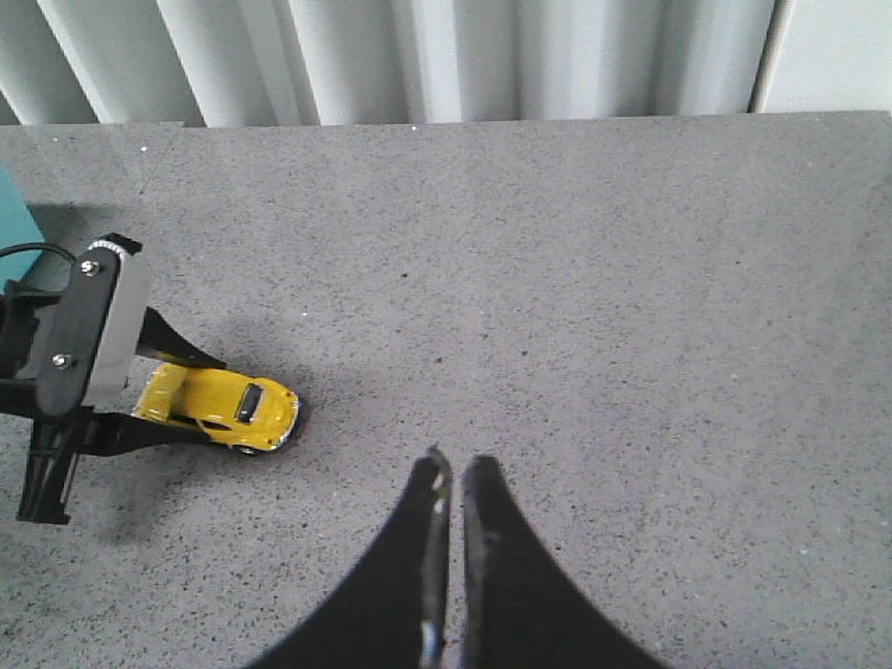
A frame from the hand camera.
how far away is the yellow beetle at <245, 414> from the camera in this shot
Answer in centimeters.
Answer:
approximately 42.4 cm
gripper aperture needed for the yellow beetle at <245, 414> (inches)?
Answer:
approximately 1.6 in
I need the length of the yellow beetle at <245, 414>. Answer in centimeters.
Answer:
approximately 9.9 cm
